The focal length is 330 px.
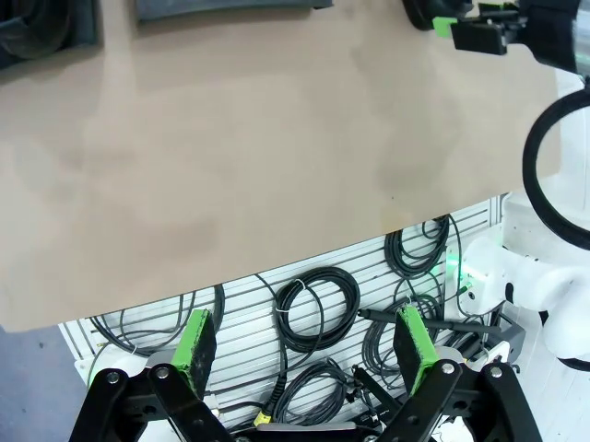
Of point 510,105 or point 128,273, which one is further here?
point 510,105

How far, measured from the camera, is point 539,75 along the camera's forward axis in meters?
0.563

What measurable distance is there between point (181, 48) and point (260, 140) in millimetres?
148

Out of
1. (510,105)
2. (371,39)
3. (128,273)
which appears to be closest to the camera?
(128,273)

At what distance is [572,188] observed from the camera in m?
1.270

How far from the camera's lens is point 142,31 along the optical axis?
1.021 feet

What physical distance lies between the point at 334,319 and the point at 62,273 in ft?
1.669

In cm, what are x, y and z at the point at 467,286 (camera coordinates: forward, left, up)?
(72.4, -42.1, -15.1)

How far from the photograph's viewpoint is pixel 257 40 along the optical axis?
36.1 cm

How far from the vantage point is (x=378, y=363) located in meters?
0.738

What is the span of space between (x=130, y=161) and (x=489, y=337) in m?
1.074

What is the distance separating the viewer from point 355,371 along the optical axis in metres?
0.667

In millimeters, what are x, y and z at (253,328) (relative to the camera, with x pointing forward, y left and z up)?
(602, 77, -194)

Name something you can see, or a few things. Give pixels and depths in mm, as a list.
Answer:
- slatted panel (244, 318): 593 mm

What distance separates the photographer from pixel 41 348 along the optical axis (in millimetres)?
1088

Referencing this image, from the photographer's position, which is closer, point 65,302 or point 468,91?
point 65,302

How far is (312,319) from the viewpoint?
0.645 metres

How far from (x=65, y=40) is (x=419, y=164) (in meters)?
0.490
